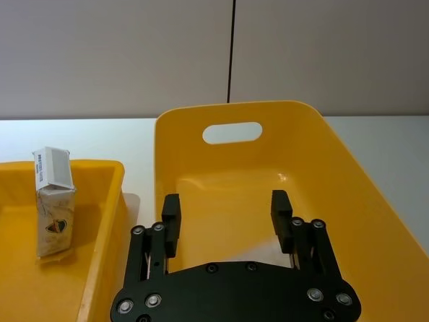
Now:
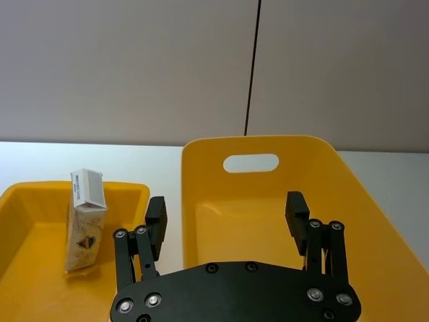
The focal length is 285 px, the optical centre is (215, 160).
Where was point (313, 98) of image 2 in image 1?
[298, 61]
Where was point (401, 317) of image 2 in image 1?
[388, 286]
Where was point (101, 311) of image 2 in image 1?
[78, 296]
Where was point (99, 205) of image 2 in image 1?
[65, 186]
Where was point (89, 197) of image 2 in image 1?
[54, 178]
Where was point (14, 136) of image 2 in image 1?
out of view
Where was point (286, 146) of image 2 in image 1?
[269, 113]
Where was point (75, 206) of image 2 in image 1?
[37, 188]
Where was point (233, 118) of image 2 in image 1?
[214, 85]
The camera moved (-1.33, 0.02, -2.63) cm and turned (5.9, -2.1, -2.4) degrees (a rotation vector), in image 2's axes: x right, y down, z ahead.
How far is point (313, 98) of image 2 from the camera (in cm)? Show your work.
Same point in image 1: (298, 61)
Lens distortion: small
Without the rotation = (298, 61) rotated by (-5.9, 2.1, 2.4) degrees = (310, 96)
Parallax in x = 310 − 313 = -3 px, too small to triangulate
Depth ≈ 52.6 cm
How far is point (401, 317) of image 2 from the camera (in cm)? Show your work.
Same point in image 1: (388, 286)
Lens distortion: small
Without the rotation = (388, 286) rotated by (-5.9, 2.1, 2.4) degrees = (406, 335)
Parallax in y = 335 − 317 = 18 px
Pixels from centre = 335 − 160 = 175 px
Depth = (focal length × move down − pixels from centre × move ahead) ÷ parallax = (285 × 0.02 − 175 × (-2.63)) ÷ 18 = (5.7 − (-460.25)) ÷ 18 = 465.95 ÷ 18 = 25.9 cm
